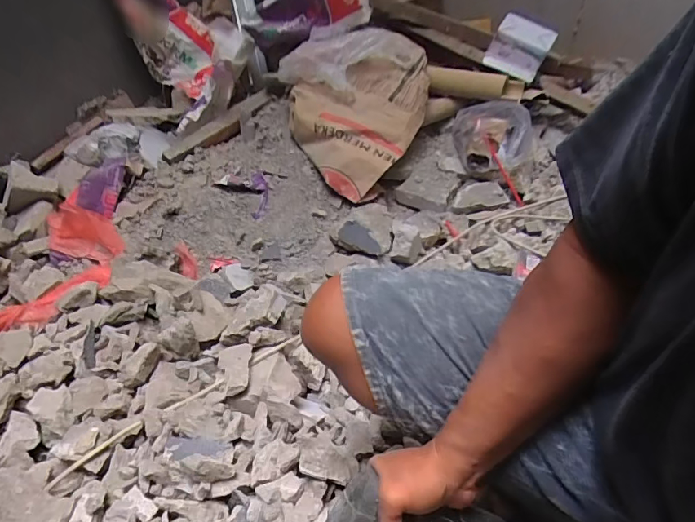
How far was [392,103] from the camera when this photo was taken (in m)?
1.231

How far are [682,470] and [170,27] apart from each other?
1.781 m

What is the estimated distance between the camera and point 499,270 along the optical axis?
0.967 metres

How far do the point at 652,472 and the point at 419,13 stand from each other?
184.7cm

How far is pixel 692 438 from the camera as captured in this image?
247 millimetres

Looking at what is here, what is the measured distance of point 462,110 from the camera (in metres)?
1.287

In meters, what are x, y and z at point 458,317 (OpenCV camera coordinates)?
(0.111, 0.056, 0.464)

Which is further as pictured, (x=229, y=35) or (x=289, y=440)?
(x=229, y=35)

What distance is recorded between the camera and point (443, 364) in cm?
45.2

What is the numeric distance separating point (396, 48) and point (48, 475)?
1.279 meters

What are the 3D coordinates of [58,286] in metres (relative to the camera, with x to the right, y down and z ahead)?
(-0.607, 0.054, 0.978)

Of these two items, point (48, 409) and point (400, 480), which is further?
point (48, 409)

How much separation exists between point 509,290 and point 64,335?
0.844 metres

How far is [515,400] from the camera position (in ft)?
1.324

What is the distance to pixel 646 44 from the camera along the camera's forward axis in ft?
5.370

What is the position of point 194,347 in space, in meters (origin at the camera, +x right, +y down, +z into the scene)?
(-0.282, 0.160, 0.859)

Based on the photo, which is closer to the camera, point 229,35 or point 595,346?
point 595,346

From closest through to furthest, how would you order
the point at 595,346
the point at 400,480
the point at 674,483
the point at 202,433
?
1. the point at 674,483
2. the point at 595,346
3. the point at 400,480
4. the point at 202,433

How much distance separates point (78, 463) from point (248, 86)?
1.297 m

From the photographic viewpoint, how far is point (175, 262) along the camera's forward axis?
1017 millimetres

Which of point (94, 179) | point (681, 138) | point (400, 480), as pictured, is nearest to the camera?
point (681, 138)

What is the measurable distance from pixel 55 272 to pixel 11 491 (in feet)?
1.770

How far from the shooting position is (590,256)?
35.1cm
